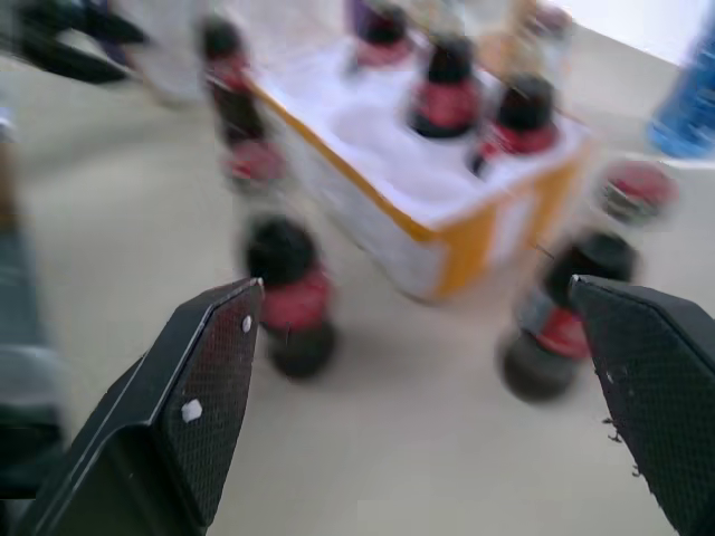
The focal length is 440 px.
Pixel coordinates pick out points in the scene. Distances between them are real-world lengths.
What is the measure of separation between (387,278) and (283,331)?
12.5 cm

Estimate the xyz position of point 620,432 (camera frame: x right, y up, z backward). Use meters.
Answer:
(0.051, -0.031, -0.083)

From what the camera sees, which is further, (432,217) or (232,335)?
(432,217)

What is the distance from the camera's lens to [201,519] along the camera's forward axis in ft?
0.22

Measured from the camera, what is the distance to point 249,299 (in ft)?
0.31

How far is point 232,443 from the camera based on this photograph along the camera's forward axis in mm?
79

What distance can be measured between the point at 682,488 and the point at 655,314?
0.088ft

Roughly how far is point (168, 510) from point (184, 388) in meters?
0.02

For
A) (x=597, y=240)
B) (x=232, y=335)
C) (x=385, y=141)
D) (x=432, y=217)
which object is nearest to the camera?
(x=232, y=335)

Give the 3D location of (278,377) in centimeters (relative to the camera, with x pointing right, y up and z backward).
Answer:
(-5.4, -8.1, -32.4)

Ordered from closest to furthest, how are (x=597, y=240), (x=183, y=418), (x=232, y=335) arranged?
(x=183, y=418)
(x=232, y=335)
(x=597, y=240)

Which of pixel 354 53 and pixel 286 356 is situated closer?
pixel 286 356

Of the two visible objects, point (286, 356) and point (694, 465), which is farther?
point (286, 356)

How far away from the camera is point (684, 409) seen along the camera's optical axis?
0.216 feet

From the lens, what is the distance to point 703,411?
6.2 cm

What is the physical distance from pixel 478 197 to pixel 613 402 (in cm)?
21.8

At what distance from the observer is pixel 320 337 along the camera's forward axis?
292 millimetres

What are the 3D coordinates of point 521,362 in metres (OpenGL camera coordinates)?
(0.113, -0.064, -0.294)

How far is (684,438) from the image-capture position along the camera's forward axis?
66 millimetres

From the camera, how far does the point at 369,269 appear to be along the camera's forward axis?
37.7 cm

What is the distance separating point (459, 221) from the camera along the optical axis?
0.28 meters

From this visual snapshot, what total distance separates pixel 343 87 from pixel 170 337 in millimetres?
366
